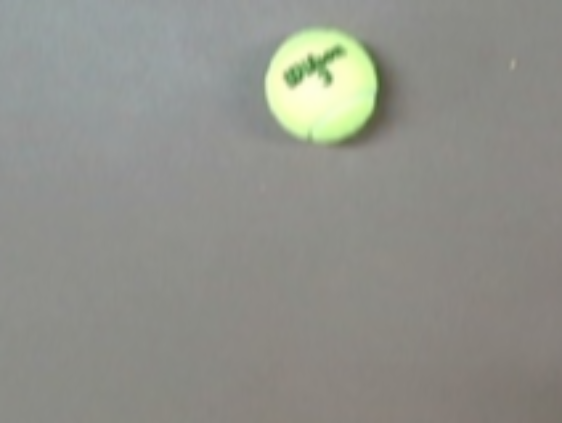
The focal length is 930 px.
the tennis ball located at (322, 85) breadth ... 0.070 meters
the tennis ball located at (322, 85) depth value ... 0.554 meters
